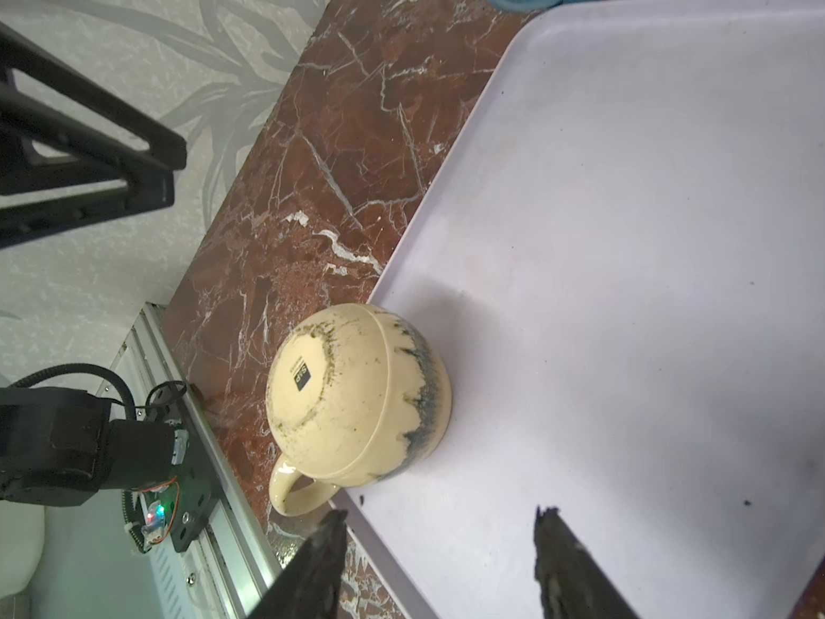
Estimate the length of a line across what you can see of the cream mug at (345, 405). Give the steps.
Physical size ≈ 9.0 cm
Edges: (308, 318), (377, 480)
Size in pixels = √((377 - 308)² + (480 - 318)²) = 176 px
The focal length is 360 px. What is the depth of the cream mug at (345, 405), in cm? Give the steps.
Distance = focal length × physical size / size in pixels = 360 × 9.0 / 176 = 18.4 cm
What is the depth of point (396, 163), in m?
0.35
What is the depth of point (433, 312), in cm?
26.8
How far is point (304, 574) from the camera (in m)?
0.07
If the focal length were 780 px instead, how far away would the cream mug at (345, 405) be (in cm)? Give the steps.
Distance = focal length × physical size / size in pixels = 780 × 9.0 / 176 = 39.9 cm
